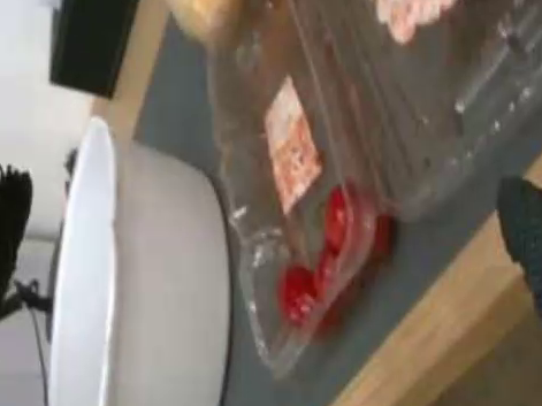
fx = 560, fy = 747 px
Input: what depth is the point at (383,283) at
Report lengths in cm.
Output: approx. 26.1 centimeters
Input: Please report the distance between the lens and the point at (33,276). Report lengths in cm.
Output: approx. 113.1 centimeters
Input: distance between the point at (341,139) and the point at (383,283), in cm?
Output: approx. 5.5 centimeters
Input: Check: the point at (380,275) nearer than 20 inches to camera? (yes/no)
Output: yes
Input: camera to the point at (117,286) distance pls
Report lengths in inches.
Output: approx. 13.2 inches
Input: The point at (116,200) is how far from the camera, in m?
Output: approx. 0.357 meters
